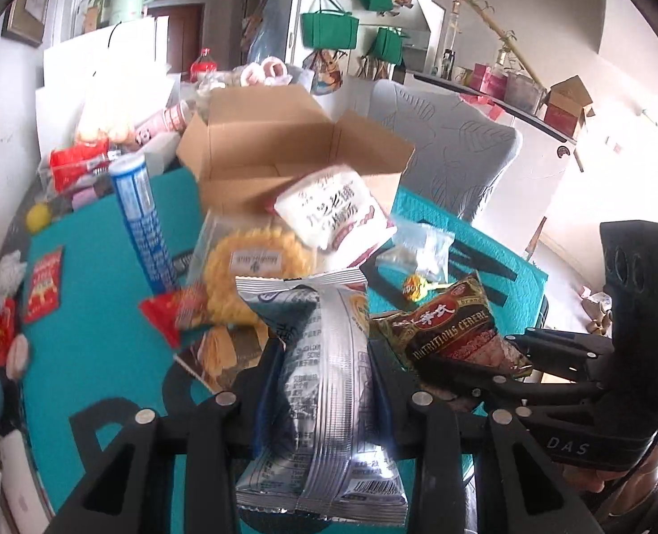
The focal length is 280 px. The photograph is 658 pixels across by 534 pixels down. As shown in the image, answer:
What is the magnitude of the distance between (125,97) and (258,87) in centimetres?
32.2

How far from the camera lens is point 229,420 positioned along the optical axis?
0.07 meters

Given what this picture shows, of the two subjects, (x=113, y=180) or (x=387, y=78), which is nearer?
(x=113, y=180)

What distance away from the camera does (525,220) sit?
4.419 feet

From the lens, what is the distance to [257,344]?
19.0 centimetres

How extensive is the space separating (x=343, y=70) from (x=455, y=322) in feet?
8.32

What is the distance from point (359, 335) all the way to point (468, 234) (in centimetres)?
36.5

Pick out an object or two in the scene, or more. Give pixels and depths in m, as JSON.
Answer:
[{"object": "silver snack packet", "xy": [322, 402], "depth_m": 0.082}, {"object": "teal table mat", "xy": [98, 331], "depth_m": 0.191}]

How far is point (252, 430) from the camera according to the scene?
67 mm

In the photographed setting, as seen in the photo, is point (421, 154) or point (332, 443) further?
point (421, 154)

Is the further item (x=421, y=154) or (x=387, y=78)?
(x=387, y=78)

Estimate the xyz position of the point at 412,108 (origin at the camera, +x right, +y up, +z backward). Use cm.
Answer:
(22.7, 43.3, -63.3)

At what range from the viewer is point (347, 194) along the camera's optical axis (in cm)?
26.2

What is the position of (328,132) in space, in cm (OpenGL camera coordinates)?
(0.1, 25.5, -47.7)

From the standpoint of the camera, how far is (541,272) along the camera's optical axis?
0.34 m

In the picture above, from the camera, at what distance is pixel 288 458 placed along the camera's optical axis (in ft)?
0.25

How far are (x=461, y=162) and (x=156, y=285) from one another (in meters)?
0.64

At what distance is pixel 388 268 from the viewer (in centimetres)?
31.3
